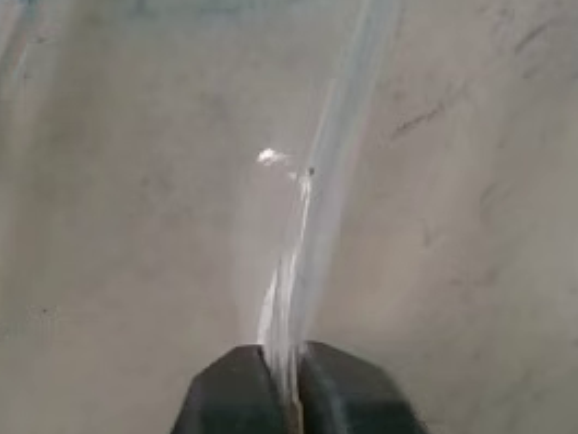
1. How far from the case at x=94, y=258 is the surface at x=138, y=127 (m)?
0.021
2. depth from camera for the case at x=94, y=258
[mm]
108
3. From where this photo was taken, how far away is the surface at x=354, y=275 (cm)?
10.8
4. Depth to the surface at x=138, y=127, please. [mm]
119
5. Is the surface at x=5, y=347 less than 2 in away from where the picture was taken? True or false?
False.
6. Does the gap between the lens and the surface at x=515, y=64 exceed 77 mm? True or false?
True.
